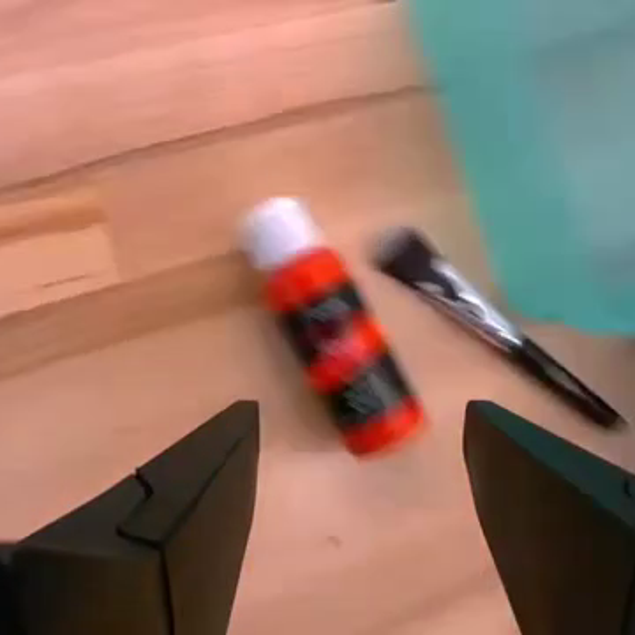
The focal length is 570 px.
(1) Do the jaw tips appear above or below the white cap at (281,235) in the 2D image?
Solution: below
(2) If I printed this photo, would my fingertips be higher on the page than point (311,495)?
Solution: yes
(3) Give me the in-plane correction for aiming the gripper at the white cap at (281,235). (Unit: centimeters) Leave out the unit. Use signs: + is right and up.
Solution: (-2.3, +1.4)
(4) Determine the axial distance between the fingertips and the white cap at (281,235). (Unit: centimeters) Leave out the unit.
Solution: 11.4
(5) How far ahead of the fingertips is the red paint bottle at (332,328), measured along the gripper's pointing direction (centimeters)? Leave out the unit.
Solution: 9.7
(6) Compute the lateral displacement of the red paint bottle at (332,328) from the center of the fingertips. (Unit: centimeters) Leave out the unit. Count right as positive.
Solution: -0.4
